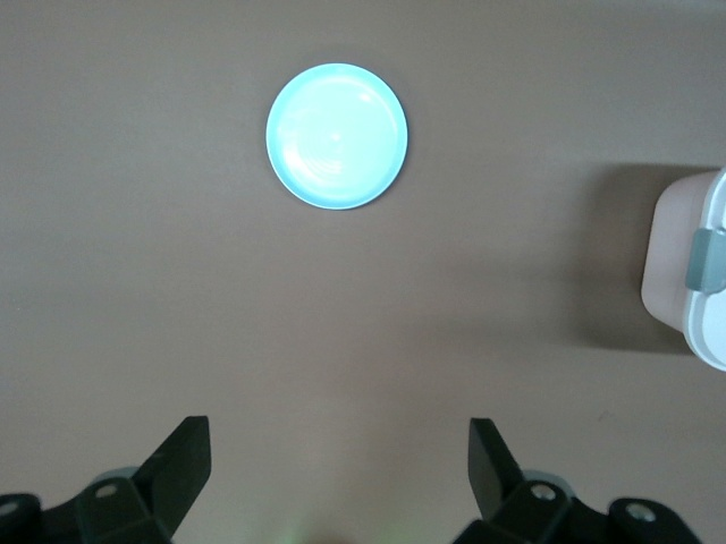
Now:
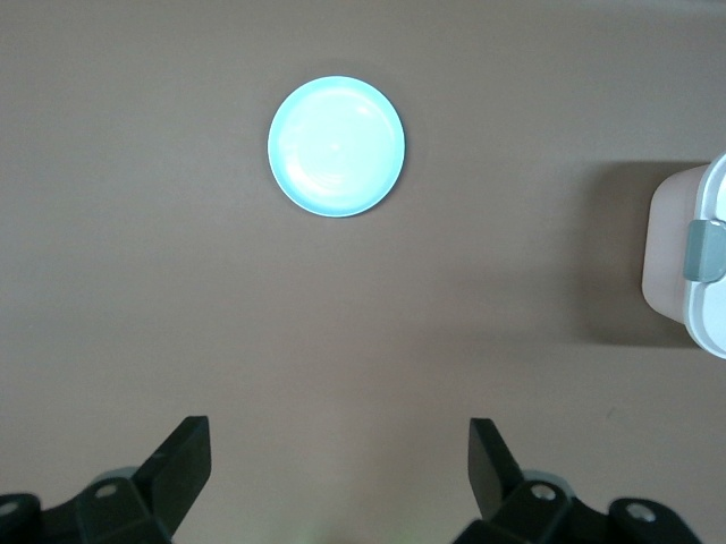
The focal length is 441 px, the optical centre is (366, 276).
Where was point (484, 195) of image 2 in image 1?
[487, 192]
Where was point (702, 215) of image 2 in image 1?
[708, 224]
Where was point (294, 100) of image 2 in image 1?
[295, 86]
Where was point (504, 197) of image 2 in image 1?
[506, 195]
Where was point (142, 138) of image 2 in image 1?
[136, 120]
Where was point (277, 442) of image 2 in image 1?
[267, 434]
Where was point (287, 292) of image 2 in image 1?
[282, 284]
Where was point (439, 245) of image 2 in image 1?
[438, 241]
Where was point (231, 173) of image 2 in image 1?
[228, 160]
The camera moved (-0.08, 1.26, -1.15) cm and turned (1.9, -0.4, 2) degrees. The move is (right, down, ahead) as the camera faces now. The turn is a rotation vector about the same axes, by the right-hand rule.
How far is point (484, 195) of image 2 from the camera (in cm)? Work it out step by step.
In image 1: (487, 192)
Lens distortion: small
With the camera's turn undone = (487, 192) rotated by (-1.9, 0.4, -2) degrees = (487, 203)
Disparity in y = 203 - 195 = 8 px, too small to triangulate
Estimated depth ~ 60.8 cm
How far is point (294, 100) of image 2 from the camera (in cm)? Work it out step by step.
In image 1: (295, 86)
Lens distortion: small
With the camera's turn undone = (295, 86) rotated by (-1.9, 0.4, -2) degrees = (293, 106)
Disparity in y = 106 - 100 = 6 px, too small to triangulate
Estimated depth ~ 59.0 cm
